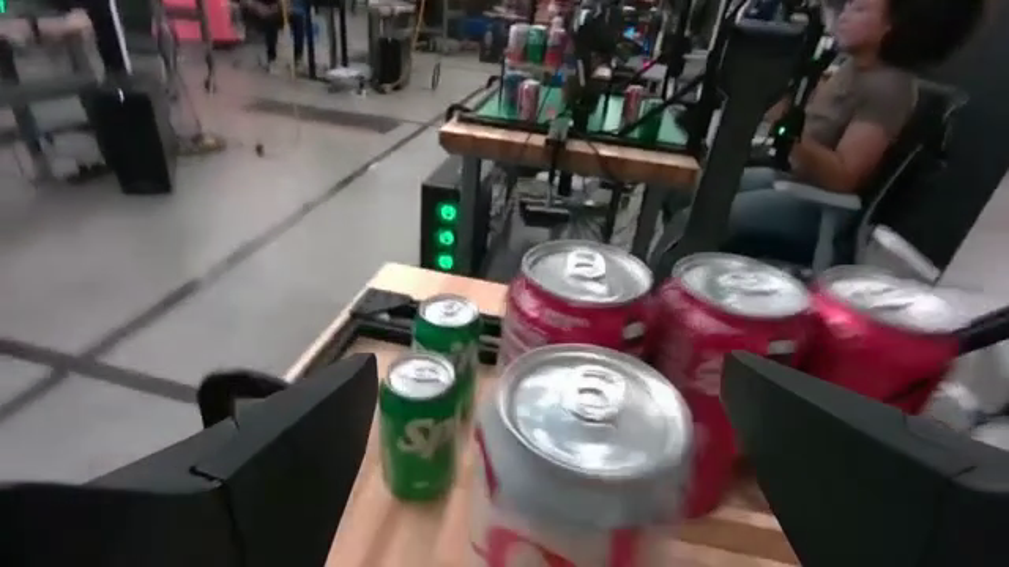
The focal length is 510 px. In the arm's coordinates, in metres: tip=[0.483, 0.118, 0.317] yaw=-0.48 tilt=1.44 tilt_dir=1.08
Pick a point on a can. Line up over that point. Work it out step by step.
Can: at (584, 449)
Going straight down, the gripper lands at: (531, 522)
Offset right in the picture ≈ 0.013 m
Offset up in the picture ≈ 0.011 m
Picture right, in the arm's axes = (cos(yaw), sin(yaw)) = (cos(-0.48), sin(-0.48)) = (0.887, -0.462)
Picture up, in the arm's axes = (-sin(yaw), cos(yaw)) = (0.462, 0.887)
Move = offset right × picture right + offset up × picture up = 0.013 × (0.887, -0.462) + 0.011 × (0.462, 0.887) = (0.017, 0.004) m
New position = tip + move = (0.483, 0.118) + (0.017, 0.004) = (0.500, 0.122) m
Length of the move = √(0.017² + 0.004²) = 0.017 m
Lined up before moving (within 0.02 m)? 0.017 < 0.02, so yes
